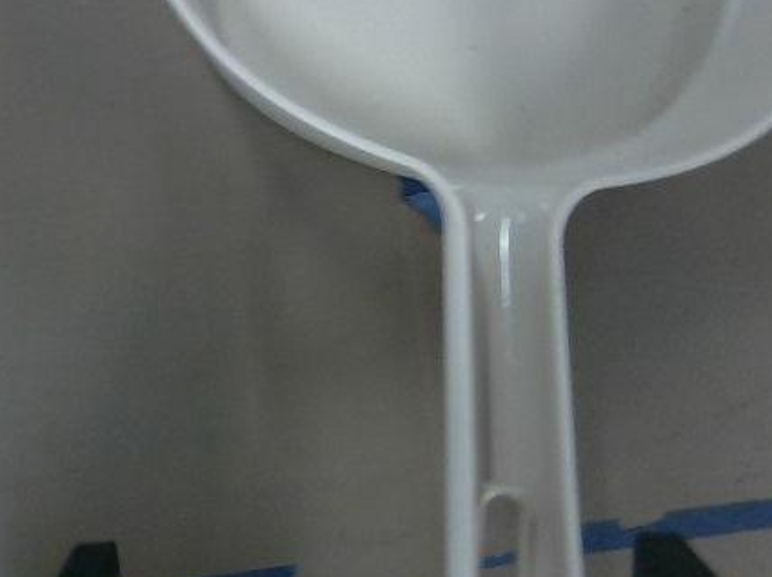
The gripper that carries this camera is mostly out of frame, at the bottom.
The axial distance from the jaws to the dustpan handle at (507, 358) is 5 cm.
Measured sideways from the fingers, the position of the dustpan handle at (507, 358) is 4 cm right.
